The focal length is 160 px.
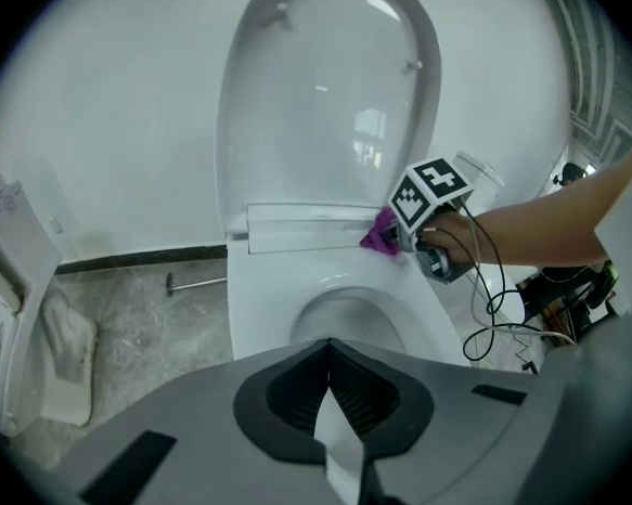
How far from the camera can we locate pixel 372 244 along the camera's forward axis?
0.346 m

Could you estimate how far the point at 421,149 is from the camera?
11.19 inches

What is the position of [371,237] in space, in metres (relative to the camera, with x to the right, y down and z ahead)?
(0.120, -0.033, 0.347)

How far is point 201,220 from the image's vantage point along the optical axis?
646 millimetres

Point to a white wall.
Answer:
[100,111]

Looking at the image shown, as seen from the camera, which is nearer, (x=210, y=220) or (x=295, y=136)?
(x=295, y=136)

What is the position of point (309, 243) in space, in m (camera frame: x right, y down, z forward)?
(-0.012, -0.018, 0.314)

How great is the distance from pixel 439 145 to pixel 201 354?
1308 mm

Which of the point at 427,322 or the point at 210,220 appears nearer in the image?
the point at 427,322

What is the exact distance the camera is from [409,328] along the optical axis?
0.294m

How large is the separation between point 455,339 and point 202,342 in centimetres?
79.2

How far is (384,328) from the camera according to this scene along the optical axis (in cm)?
36.8

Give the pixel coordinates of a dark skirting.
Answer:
(133,259)

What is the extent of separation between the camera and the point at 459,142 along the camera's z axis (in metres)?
0.519

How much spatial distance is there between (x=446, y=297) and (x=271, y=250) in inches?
26.71

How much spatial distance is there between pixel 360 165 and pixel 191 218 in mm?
708

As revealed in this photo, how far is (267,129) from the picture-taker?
22.7 centimetres

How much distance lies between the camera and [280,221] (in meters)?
0.294

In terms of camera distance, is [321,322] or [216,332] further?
[216,332]
